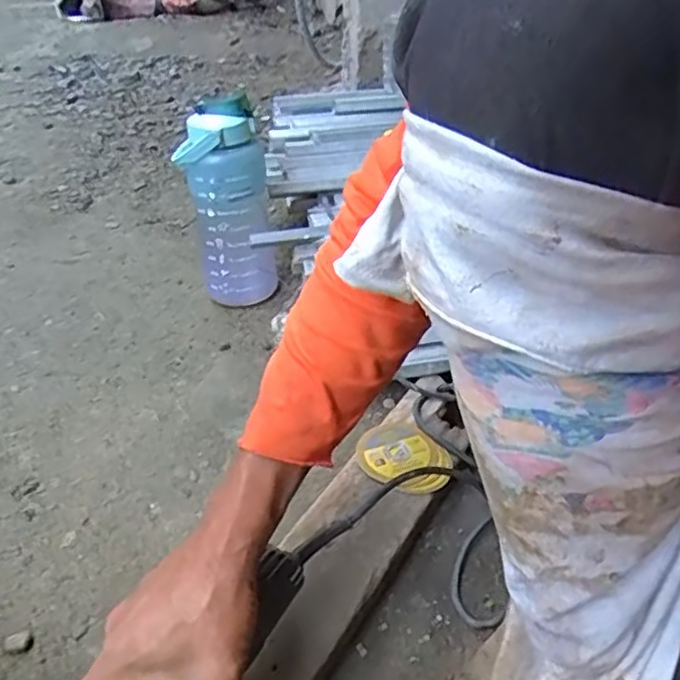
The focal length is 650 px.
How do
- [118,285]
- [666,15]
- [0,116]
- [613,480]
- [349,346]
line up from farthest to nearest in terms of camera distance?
[0,116] > [118,285] > [349,346] > [613,480] > [666,15]

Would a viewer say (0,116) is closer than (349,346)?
No

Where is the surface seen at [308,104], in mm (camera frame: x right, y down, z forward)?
(-57, -428, 1180)

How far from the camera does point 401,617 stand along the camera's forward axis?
58.6 centimetres

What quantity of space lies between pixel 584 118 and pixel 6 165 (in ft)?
5.266

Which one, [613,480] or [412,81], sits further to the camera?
[613,480]

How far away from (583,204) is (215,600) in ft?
1.039

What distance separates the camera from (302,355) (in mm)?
416

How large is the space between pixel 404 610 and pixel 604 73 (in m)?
0.530

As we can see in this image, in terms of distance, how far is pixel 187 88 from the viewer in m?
1.931

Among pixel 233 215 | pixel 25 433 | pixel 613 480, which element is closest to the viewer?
pixel 613 480

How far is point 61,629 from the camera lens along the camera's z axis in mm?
588

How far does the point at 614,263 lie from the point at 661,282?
1.8 centimetres

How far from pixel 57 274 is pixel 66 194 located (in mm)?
339

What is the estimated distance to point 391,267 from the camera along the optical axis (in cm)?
33.7

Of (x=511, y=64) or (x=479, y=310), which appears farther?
(x=479, y=310)

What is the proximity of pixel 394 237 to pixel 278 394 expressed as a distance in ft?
0.451

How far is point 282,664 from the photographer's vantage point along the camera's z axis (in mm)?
500

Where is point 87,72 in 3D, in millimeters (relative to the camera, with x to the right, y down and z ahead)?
(-803, -850, 2063)

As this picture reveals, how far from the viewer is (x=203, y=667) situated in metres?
0.385

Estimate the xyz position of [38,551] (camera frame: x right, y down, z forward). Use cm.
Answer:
(-30.2, 21.2, 65.0)

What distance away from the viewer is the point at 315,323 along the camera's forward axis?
1.373 feet

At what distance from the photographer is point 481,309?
0.218 meters
